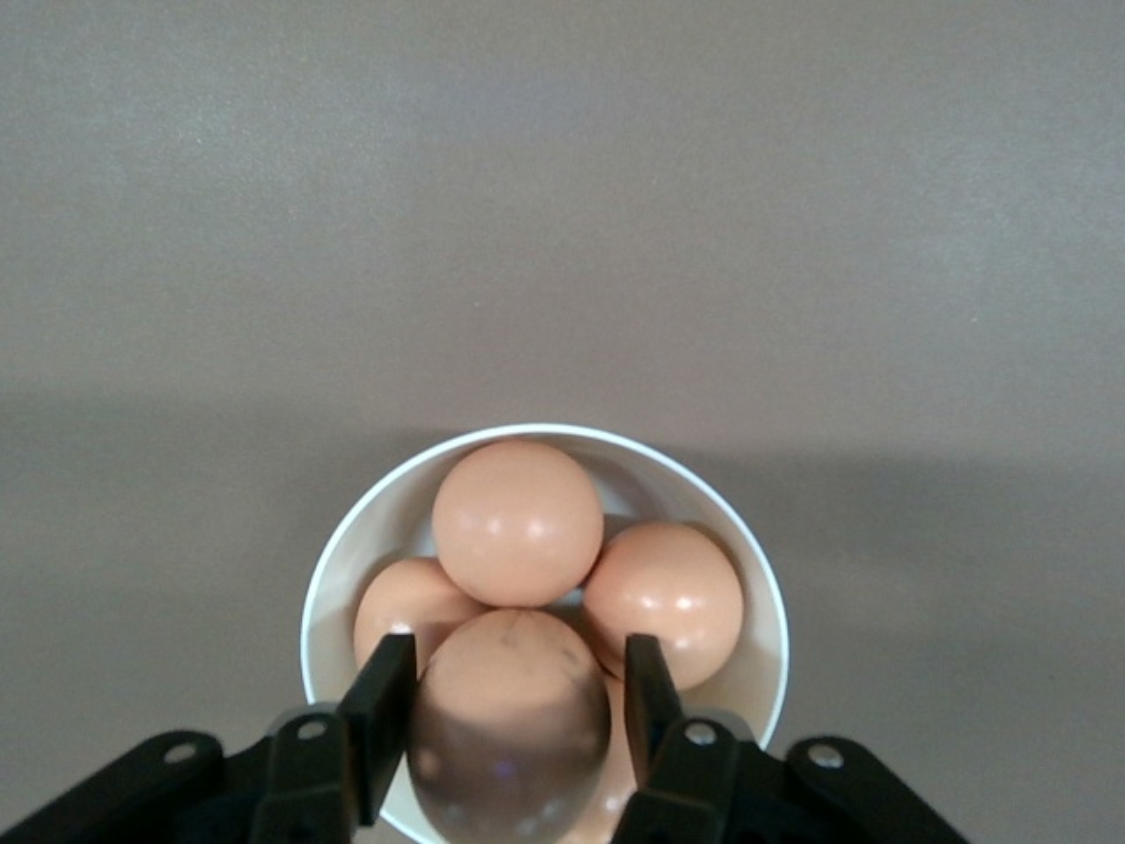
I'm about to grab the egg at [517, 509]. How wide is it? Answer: around 3.9 cm
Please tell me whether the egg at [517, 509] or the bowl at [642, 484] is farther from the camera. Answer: the bowl
